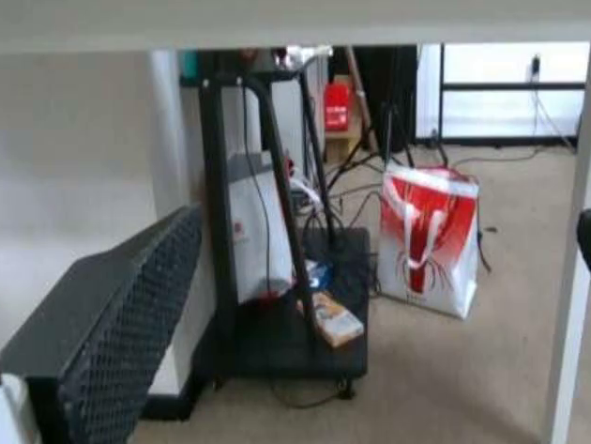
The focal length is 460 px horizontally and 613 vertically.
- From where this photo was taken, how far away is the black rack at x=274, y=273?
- 1.24 meters.
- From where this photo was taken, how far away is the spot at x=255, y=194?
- 1.20 meters.
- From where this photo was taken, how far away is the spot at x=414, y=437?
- 1.00 meters.
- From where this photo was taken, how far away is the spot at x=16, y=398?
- 0.07 meters.
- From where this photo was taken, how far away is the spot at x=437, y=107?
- 2.77 meters.
